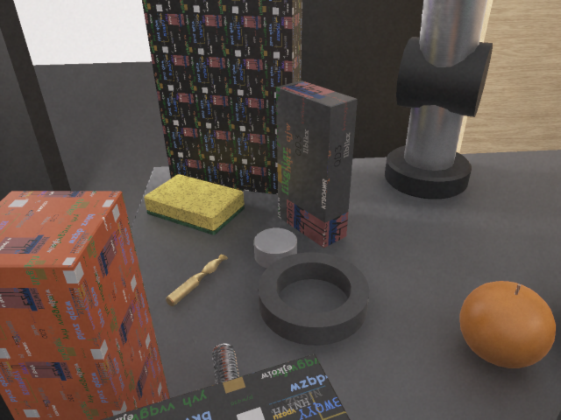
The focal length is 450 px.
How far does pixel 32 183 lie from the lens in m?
1.863

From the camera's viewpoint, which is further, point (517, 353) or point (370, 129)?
point (370, 129)

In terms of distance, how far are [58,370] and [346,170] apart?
356 mm

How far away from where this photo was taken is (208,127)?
0.628m

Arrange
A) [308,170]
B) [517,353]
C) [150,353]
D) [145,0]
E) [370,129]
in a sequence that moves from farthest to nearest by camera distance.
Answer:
[370,129] > [145,0] > [308,170] > [517,353] > [150,353]

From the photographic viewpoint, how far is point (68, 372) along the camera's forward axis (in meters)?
0.246

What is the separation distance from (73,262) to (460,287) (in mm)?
405

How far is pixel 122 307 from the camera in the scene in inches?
10.47

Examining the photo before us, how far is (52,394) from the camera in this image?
25.7 centimetres

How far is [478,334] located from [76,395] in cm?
30.6

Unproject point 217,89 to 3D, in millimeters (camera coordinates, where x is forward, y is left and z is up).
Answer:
(594, 84, 161)

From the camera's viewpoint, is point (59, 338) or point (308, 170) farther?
point (308, 170)

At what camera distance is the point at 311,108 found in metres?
0.474

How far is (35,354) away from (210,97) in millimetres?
432

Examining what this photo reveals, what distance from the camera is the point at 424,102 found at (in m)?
0.596

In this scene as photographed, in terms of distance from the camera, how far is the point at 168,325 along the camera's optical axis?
17.39 inches

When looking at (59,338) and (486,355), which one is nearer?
(59,338)

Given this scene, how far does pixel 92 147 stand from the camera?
2724 mm

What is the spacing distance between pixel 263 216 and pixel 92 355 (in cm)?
38.4

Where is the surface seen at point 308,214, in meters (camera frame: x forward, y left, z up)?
(0.547, -0.034, -0.006)

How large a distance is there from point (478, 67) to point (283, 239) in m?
0.318

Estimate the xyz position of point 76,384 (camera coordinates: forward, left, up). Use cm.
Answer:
(25.1, 11.5, -9.9)

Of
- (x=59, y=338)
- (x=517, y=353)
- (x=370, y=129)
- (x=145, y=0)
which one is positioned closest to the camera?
(x=59, y=338)
